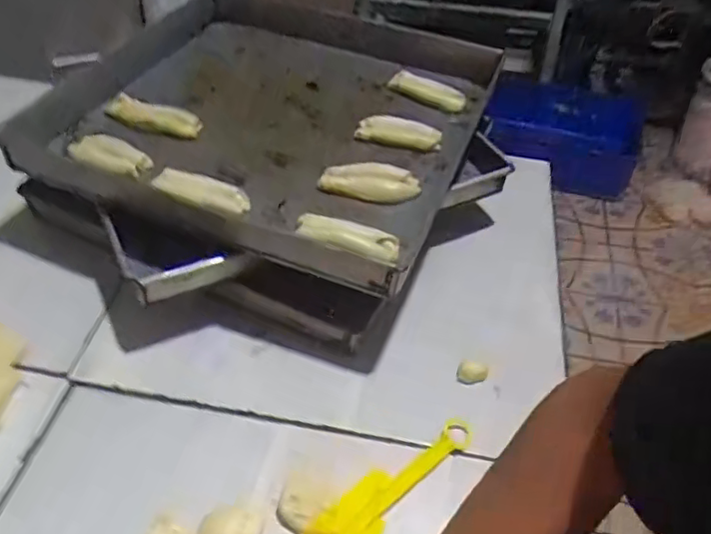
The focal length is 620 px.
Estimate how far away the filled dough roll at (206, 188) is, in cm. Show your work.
Endpoints: (152, 179), (250, 208)
True span ≈ 10.8 cm
Apparent span = √((250 − 152)² + (208 − 179)²) = 102 px
Distance = focal length × true span ÷ apparent span = 620 × 10.8 ÷ 102 = 65.6 cm
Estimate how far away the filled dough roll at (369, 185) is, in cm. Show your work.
Endpoints: (320, 176), (421, 188)
True span ≈ 11.2 cm
Apparent span = √((421 − 320)² + (188 − 176)²) = 102 px
Distance = focal length × true span ÷ apparent span = 620 × 11.2 ÷ 102 = 68.1 cm
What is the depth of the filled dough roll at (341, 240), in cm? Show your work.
Endpoints: (297, 220), (399, 253)
True span ≈ 10.6 cm
Apparent span = √((399 − 297)² + (253 − 220)²) = 107 px
Distance = focal length × true span ÷ apparent span = 620 × 10.6 ÷ 107 = 61.4 cm
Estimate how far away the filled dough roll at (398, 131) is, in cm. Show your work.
Endpoints: (358, 124), (441, 141)
True span ≈ 10.2 cm
Apparent span = √((441 − 358)² + (141 − 124)²) = 85 px
Distance = focal length × true span ÷ apparent span = 620 × 10.2 ÷ 85 = 74.4 cm
